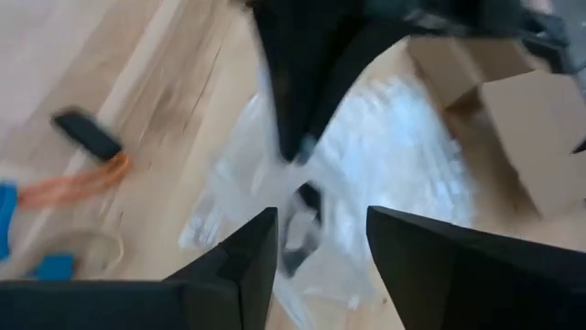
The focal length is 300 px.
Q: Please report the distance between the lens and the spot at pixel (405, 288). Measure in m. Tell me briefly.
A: The spot at pixel (405, 288) sits 0.079 m from the camera.
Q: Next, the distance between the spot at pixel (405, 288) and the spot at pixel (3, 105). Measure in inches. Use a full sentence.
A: The actual distance between the spot at pixel (405, 288) and the spot at pixel (3, 105) is close to 13.0 in.
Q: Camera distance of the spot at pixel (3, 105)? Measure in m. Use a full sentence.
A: Measured from the camera, the spot at pixel (3, 105) is 0.245 m away.
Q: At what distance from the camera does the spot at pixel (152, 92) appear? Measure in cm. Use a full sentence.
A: The range from the camera to the spot at pixel (152, 92) is 28.1 cm.
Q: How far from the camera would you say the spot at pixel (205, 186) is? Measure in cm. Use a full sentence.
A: The range from the camera to the spot at pixel (205, 186) is 25.6 cm.
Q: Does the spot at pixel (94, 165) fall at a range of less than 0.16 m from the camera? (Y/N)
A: N
